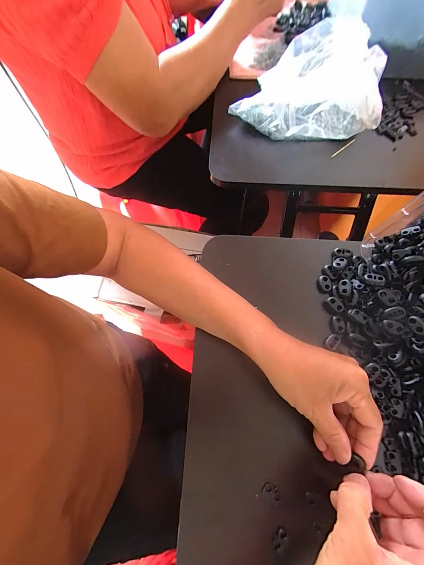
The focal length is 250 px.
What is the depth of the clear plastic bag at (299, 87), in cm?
38.7
